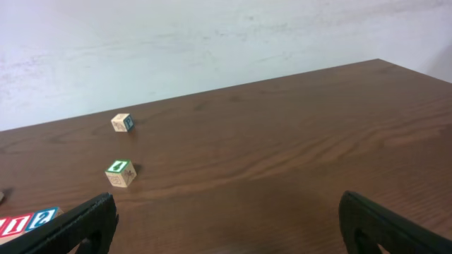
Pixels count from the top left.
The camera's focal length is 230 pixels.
Is the block @ x=121, y=173's width under 0.77 inches?
A) No B) Yes
Answer: A
